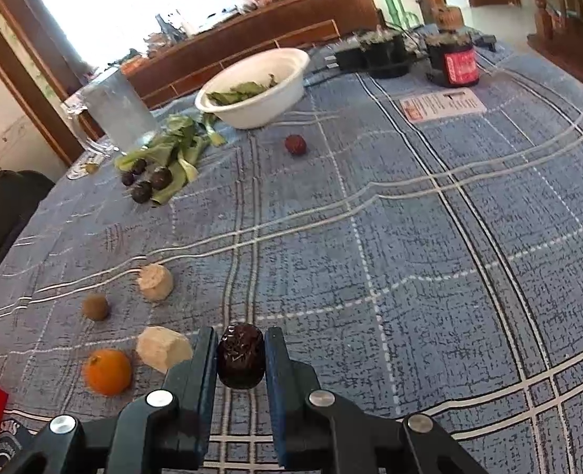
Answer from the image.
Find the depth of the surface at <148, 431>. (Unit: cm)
6.0
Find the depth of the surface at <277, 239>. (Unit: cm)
23.2
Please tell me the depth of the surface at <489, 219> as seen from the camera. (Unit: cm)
18.0
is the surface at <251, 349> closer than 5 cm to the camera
no
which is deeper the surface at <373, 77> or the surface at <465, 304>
surface at <373, 77>
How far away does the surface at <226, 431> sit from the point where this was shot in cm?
14.3
